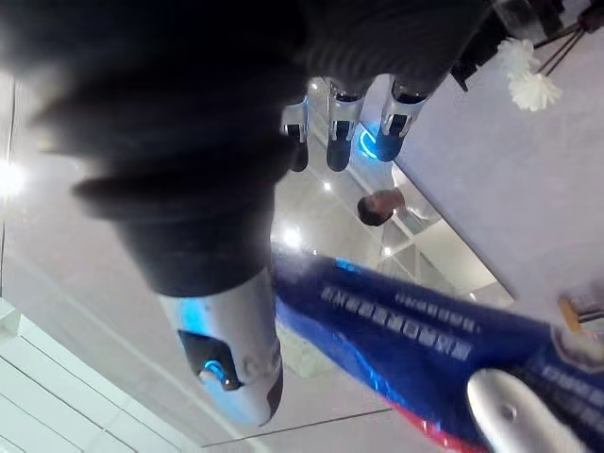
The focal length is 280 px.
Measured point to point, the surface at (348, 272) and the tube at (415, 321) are 3.4cm apart.
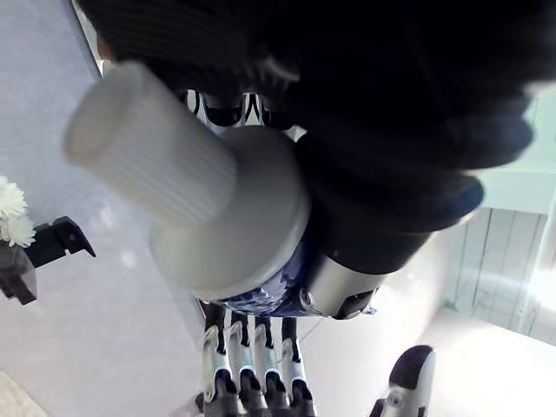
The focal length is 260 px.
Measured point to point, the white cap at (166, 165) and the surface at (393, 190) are 5.5cm apart.
